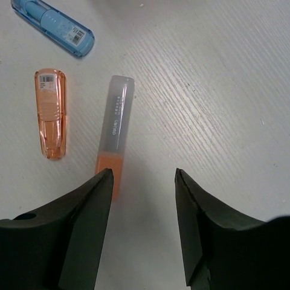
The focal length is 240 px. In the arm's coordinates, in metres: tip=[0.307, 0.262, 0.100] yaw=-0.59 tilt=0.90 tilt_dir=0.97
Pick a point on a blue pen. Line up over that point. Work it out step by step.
Blue pen: at (52, 25)
Where the gripper would land: (146, 166)
Gap right in the picture ≈ -0.089 m
Gap up in the picture ≈ 0.131 m
Picture right, in the arm's axes = (cos(yaw), sin(yaw)) = (cos(-0.59), sin(-0.59)) = (0.831, -0.556)
Picture up, in the arm's axes = (-sin(yaw), cos(yaw)) = (0.556, 0.831)
Move = gap right × picture right + gap up × picture up = -0.089 × (0.831, -0.556) + 0.131 × (0.556, 0.831) = (-0.001, 0.158) m
Target = tip + move = (0.307, 0.262) + (-0.001, 0.158) = (0.306, 0.420) m
Distance to move = √((-0.001)² + 0.158²) = 0.158 m
Already lined up (within 0.02 m)? 0.158 ≥ 0.02, so no
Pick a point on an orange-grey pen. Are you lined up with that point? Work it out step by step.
Orange-grey pen: at (114, 136)
Where the gripper would land: (146, 166)
Gap right in the picture ≈ -0.030 m
Gap up in the picture ≈ 0.028 m
Picture right, in the arm's axes = (cos(yaw), sin(yaw)) = (cos(-0.59), sin(-0.59)) = (0.831, -0.556)
Picture up, in the arm's axes = (-sin(yaw), cos(yaw)) = (0.556, 0.831)
Move = gap right × picture right + gap up × picture up = -0.030 × (0.831, -0.556) + 0.028 × (0.556, 0.831) = (-0.009, 0.040) m
Target = tip + move = (0.307, 0.262) + (-0.009, 0.040) = (0.298, 0.302) m
Distance to move = √((-0.009)² + 0.040²) = 0.041 m
Lined up (within 0.02 m)? 0.041 ≥ 0.02, so no
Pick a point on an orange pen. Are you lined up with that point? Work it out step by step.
Orange pen: at (52, 113)
Where the gripper would land: (146, 166)
Gap right in the picture ≈ -0.089 m
Gap up in the picture ≈ 0.050 m
Picture right, in the arm's axes = (cos(yaw), sin(yaw)) = (cos(-0.59), sin(-0.59)) = (0.831, -0.556)
Picture up, in the arm's axes = (-sin(yaw), cos(yaw)) = (0.556, 0.831)
Move = gap right × picture right + gap up × picture up = -0.089 × (0.831, -0.556) + 0.050 × (0.556, 0.831) = (-0.046, 0.091) m
Target = tip + move = (0.307, 0.262) + (-0.046, 0.091) = (0.261, 0.353) m
Distance to move = √((-0.046)² + 0.091²) = 0.102 m
Lined up (within 0.02 m)? 0.102 ≥ 0.02, so no
